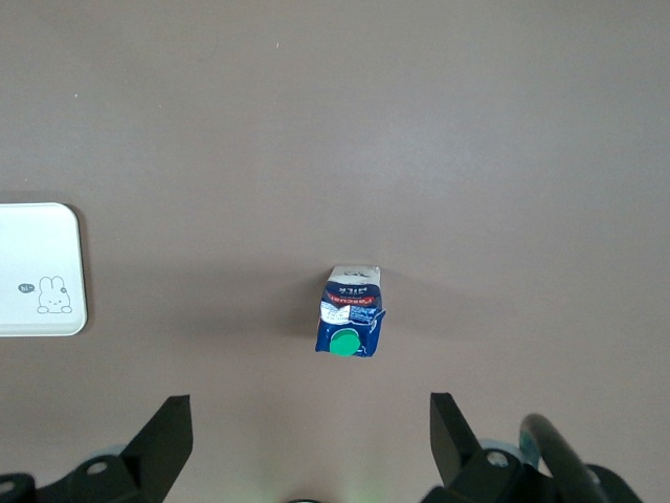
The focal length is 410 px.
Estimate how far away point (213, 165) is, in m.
0.631
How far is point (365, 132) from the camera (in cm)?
61.6
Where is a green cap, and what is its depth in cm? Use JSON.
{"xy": [345, 343], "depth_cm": 45.8}
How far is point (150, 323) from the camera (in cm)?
66.9
